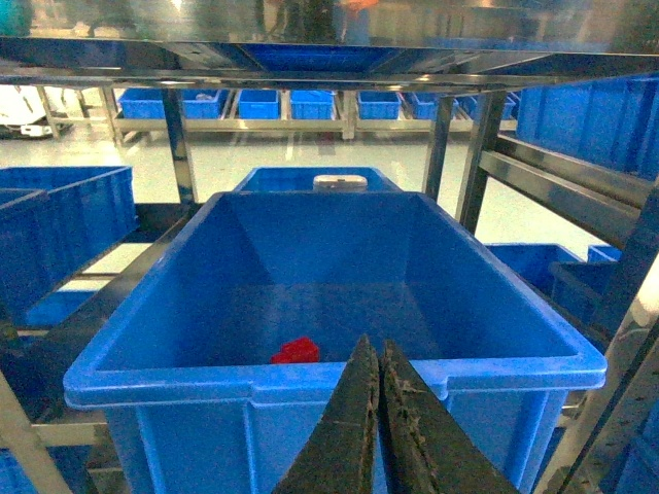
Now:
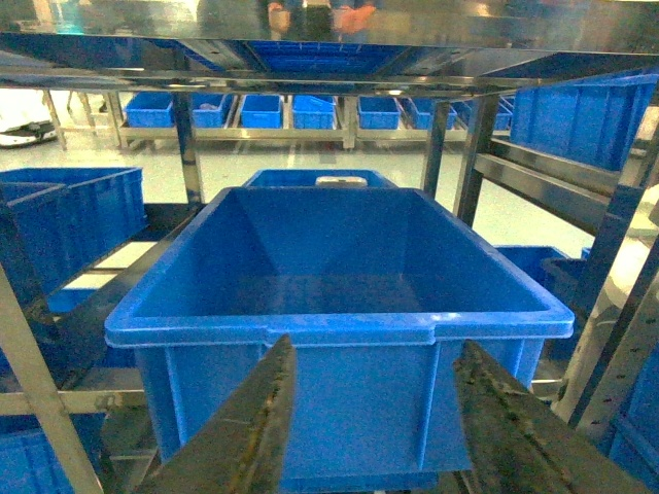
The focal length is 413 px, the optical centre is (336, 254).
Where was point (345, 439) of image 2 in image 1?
out of view
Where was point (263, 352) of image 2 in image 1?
[249, 410]
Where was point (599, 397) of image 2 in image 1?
[615, 419]
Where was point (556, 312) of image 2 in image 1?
[585, 357]
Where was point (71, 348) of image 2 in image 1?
[48, 374]
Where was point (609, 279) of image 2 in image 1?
[636, 300]
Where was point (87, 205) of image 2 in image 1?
[71, 209]
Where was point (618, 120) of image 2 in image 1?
[635, 119]
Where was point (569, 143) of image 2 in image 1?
[582, 139]
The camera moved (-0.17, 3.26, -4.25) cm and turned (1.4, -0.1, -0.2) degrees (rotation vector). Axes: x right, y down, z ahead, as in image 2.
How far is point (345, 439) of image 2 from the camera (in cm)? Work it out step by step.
In image 1: out of view, so can't triangulate
Depth ≈ 34.3 cm
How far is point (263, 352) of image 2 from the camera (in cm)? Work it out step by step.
In image 1: (249, 410)
Lens distortion: small
Corrected for the turn = (249, 410) rotated by (-1.4, 0.1, 0.2) degrees = (248, 421)
Shift in y = 421 - 352 = 69 px
Pixels from centre = 421 - 254 = 167 px
Depth = (focal length × move down - pixels from centre × move ahead) / shift = (413 × 3.26 - 167 × (-4.25)) / 69 = (1346.38 - (-709.75)) / 69 = 2056.13 / 69 = 29.8 cm
